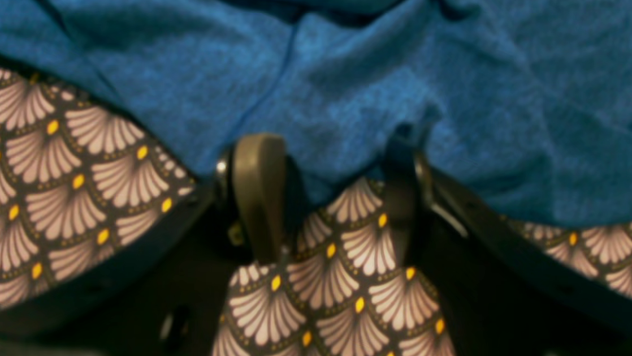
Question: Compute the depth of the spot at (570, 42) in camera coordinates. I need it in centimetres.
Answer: About 15.5 cm.

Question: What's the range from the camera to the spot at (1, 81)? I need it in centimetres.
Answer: About 14.5 cm.

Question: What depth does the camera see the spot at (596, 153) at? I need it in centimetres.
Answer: About 14.5 cm.

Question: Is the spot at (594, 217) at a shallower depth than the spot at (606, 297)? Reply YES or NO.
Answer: NO.

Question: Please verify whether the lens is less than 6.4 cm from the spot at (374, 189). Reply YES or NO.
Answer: NO.

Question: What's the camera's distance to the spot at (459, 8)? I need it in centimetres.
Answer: About 14.6 cm.

